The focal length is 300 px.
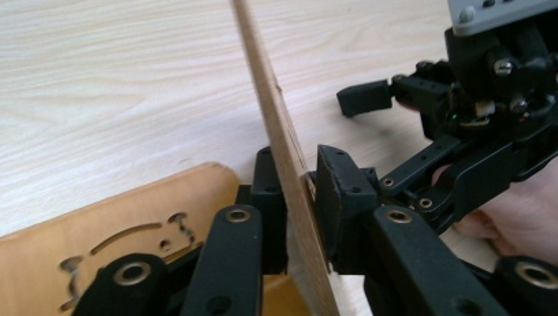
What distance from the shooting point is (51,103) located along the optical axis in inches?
7.51

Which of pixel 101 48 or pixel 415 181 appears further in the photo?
pixel 101 48

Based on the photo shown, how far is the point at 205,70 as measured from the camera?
0.789 ft

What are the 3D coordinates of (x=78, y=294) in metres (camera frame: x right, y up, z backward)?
(-0.094, -0.064, -0.137)

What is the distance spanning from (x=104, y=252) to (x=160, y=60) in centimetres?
15.1

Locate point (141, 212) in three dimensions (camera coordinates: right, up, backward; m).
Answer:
(-0.076, -0.030, -0.163)

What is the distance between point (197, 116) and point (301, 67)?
0.369 feet

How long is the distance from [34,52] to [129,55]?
2.40 inches

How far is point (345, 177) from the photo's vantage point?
0.284 feet

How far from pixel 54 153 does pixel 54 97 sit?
0.143 ft

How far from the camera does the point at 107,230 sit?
0.15m

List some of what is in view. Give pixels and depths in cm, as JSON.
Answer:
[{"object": "flat panel", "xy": [88, 252], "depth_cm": 14.6}]

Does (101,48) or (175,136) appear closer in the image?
(175,136)

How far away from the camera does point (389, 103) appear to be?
0.24m

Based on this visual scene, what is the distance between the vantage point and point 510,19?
0.440ft

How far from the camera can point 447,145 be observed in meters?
0.16

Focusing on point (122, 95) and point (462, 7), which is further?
point (122, 95)

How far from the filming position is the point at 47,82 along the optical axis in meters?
0.20
